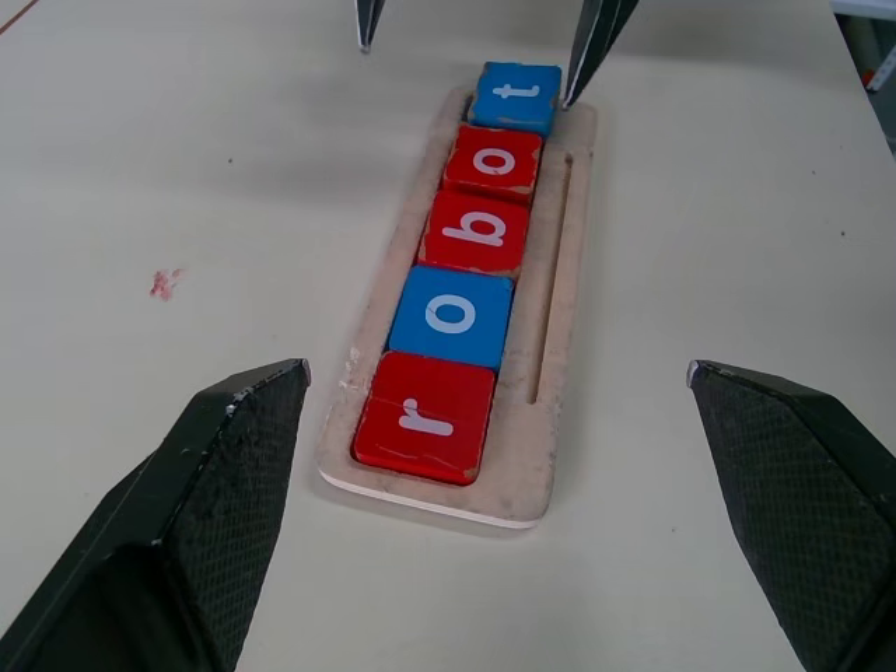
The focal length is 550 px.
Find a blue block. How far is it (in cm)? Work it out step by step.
Location: (452, 315)
Endpoints: (400, 304), (506, 324)
Apparent size = √((506 - 400)² + (324 - 304)²) = 108 px
Physical size ≈ 3.1 cm
Depth = focal length · physical size / apparent size = 550 · 3.1 / 108 = 15.8 cm
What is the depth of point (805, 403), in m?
0.074
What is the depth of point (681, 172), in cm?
20.6
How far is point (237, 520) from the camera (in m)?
0.072
